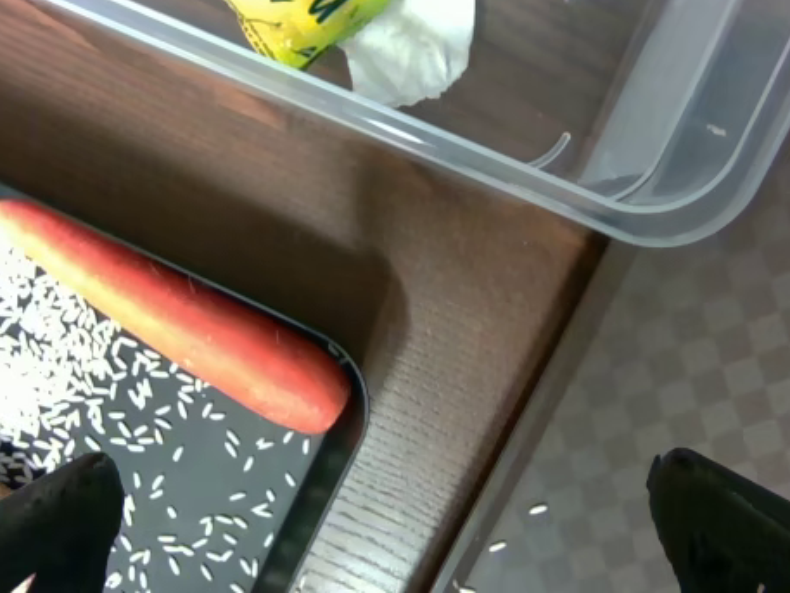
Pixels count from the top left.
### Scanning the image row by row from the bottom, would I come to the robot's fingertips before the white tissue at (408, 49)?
yes

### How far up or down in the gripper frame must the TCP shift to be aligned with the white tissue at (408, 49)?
6.0 cm up

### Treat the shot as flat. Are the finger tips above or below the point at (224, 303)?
below

